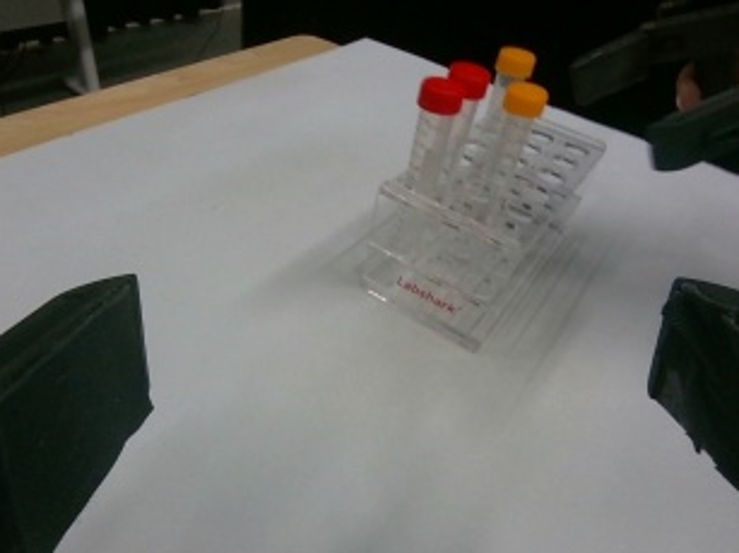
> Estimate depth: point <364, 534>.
20.9 cm.
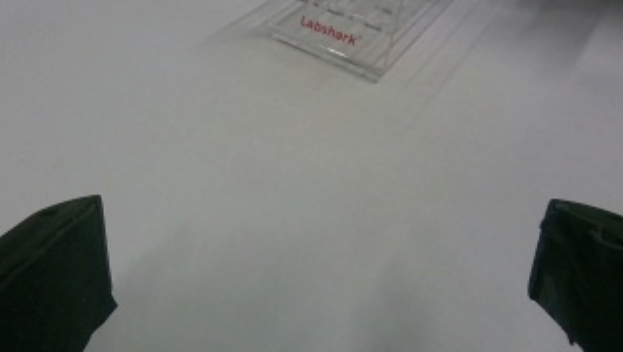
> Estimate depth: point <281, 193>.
19.5 cm.
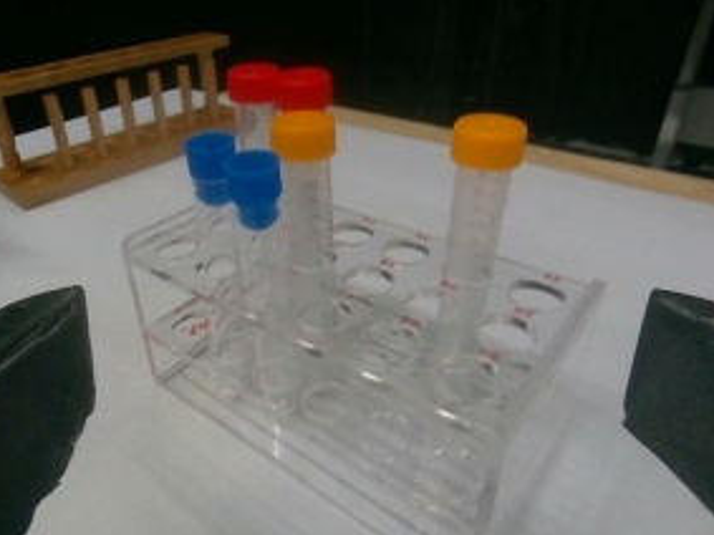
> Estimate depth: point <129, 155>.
44.3 cm.
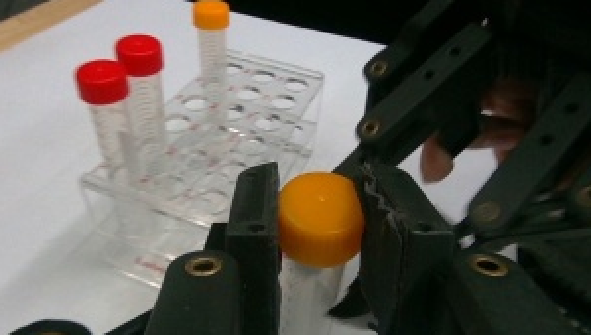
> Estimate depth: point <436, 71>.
13.9 cm.
